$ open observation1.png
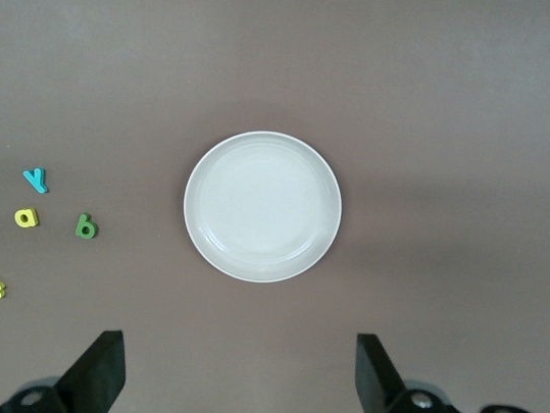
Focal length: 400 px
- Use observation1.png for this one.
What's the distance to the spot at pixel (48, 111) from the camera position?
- 48.9 cm.
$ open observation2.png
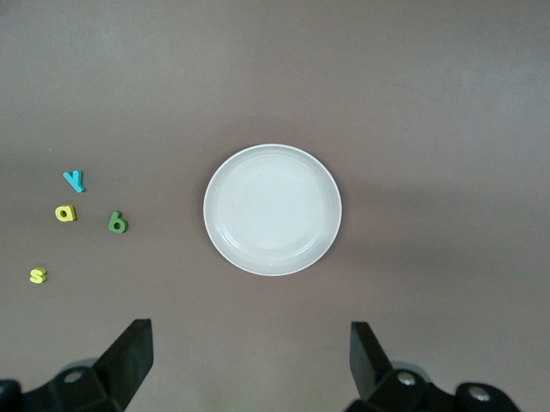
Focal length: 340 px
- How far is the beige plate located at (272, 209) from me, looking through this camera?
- 50.5 cm.
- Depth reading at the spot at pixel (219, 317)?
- 56.3 cm.
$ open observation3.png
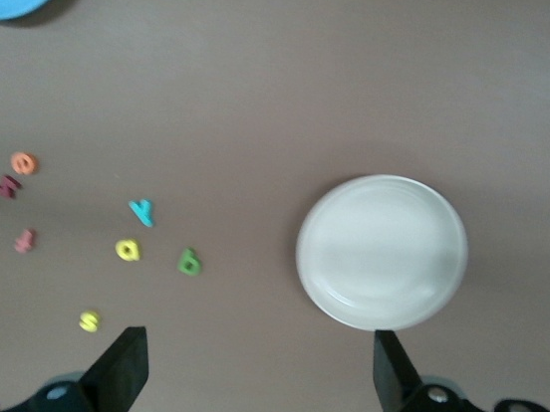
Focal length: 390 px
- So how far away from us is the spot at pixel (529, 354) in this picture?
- 50.2 cm.
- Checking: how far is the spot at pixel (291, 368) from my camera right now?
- 53.5 cm.
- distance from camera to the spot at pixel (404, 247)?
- 47.3 cm.
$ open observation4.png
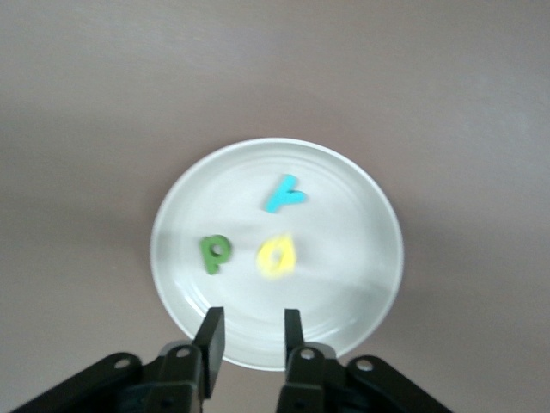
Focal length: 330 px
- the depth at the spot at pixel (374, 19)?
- 24.2 cm.
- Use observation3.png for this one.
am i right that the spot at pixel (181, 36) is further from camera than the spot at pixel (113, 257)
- No.
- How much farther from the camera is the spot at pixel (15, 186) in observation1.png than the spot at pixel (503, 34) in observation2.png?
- 7.4 cm.
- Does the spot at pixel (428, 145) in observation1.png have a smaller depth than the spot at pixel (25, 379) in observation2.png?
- Yes.
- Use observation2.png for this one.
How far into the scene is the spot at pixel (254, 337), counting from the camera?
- 57.1 cm.
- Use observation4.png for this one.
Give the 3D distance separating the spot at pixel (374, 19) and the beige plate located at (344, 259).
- 18.6 cm.
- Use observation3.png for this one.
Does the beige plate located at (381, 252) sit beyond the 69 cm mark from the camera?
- No.
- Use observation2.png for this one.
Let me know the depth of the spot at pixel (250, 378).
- 59.4 cm.
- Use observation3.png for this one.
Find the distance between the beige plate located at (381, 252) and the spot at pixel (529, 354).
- 25.1 cm.
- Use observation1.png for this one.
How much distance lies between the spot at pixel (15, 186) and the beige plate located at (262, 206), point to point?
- 32.9 cm.
